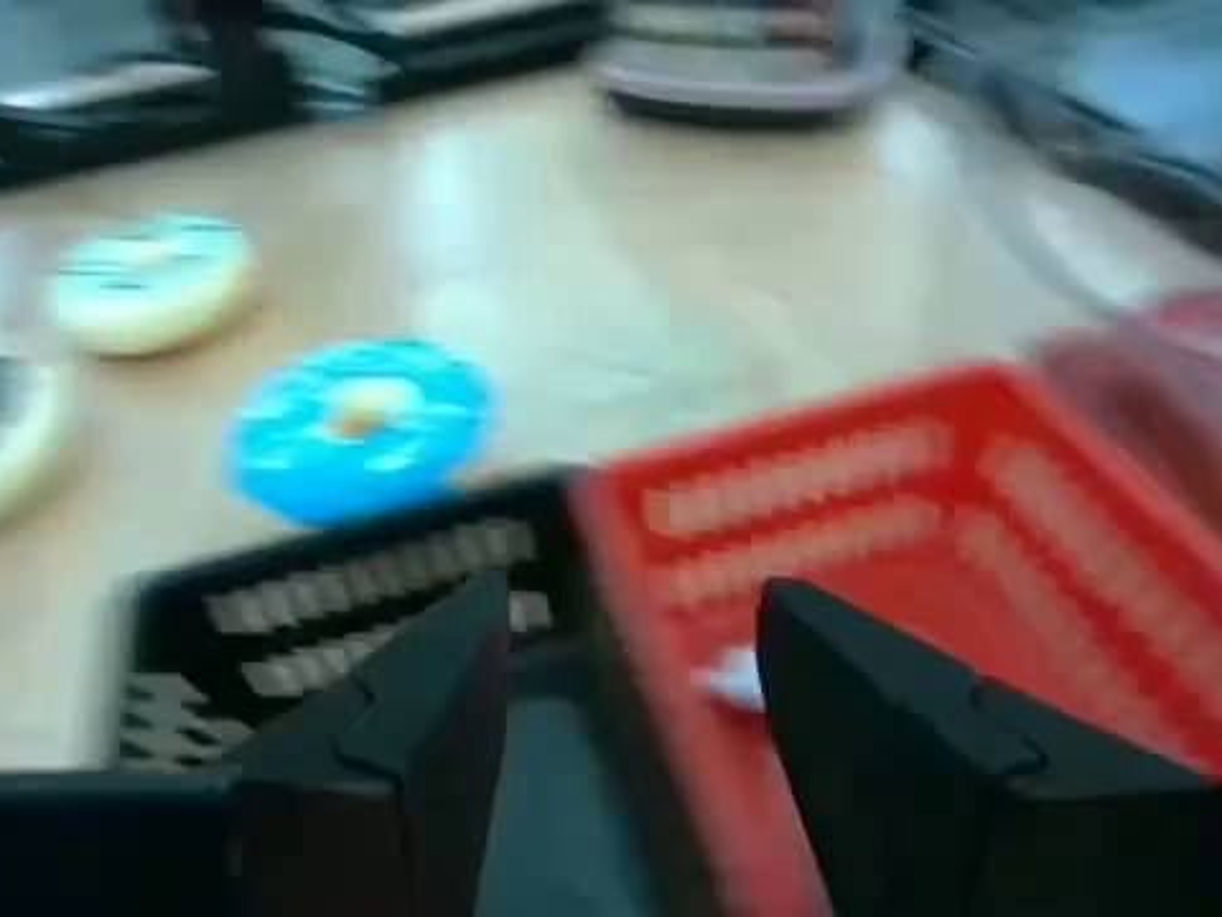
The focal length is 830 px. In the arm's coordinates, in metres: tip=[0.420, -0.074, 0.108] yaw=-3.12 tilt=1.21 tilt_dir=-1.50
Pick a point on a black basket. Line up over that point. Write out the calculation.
Black basket: at (260, 620)
Where the gripper would land: (663, 911)
Gap right in the picture ~ -0.091 m
Gap up in the picture ~ 0.055 m
Picture right, in the arm's axes = (cos(yaw), sin(yaw)) = (cos(-3.12), sin(-3.12)) = (-1.000, -0.022)
Picture up, in the arm's axes = (-sin(yaw), cos(yaw)) = (0.022, -1.000)
Move = gap right * picture right + gap up * picture up = -0.091 * (-1.000, -0.022) + 0.055 * (0.022, -1.000) = (0.092, -0.053) m
New position = tip + move = (0.420, -0.074) + (0.092, -0.053) = (0.512, -0.127) m
Distance to move = sqrt(0.092**2 + (-0.053)**2) = 0.106 m
Lined up to begin with (within 0.02 m)? 0.106 >= 0.02, so no
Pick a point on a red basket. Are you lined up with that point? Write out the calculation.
Red basket: at (930, 495)
Where the gripper would land: (663, 911)
Gap right in the picture ~ 0.082 m
Gap up in the picture ~ 0.090 m
Picture right, in the arm's axes = (cos(yaw), sin(yaw)) = (cos(-3.12), sin(-3.12)) = (-1.000, -0.022)
Picture up, in the arm's axes = (-sin(yaw), cos(yaw)) = (0.022, -1.000)
Move = gap right * picture right + gap up * picture up = 0.082 * (-1.000, -0.022) + 0.090 * (0.022, -1.000) = (-0.080, -0.092) m
New position = tip + move = (0.420, -0.074) + (-0.080, -0.092) = (0.340, -0.166) m
Distance to move = sqrt((-0.080)**2 + (-0.092)**2) = 0.122 m
Lined up (within 0.02 m)? 0.122 >= 0.02, so no
